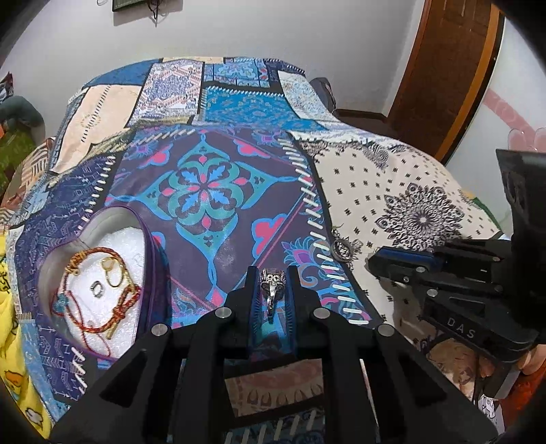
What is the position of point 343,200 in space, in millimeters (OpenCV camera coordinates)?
(68, -19, 198)

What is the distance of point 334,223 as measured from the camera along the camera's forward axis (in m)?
0.19

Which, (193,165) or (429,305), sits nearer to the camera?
(429,305)

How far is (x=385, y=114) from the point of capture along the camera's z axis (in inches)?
69.90

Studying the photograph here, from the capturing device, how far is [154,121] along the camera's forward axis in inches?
11.18

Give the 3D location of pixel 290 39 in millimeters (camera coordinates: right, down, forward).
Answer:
(113, -1201, 1010)

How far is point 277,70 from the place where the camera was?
0.55m

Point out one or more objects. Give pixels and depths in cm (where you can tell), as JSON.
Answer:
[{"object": "red cord bracelet", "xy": [113, 309]}, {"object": "wooden door", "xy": [444, 68]}, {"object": "yellow blanket", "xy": [13, 369]}, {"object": "patchwork spread", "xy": [204, 192], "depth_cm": 16.5}, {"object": "small silver ring", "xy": [96, 288]}, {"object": "silver ornate ring", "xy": [271, 284]}]

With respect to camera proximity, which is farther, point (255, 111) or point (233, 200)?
point (255, 111)

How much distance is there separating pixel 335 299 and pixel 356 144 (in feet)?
0.66

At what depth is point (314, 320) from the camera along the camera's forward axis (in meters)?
0.07

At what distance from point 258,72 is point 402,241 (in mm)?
598

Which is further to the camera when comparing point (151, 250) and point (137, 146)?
point (137, 146)

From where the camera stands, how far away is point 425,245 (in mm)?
166

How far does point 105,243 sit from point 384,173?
29.6 cm

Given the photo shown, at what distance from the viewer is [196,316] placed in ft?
0.38

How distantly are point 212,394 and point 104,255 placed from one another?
0.362 ft

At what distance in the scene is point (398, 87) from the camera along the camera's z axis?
1.47m
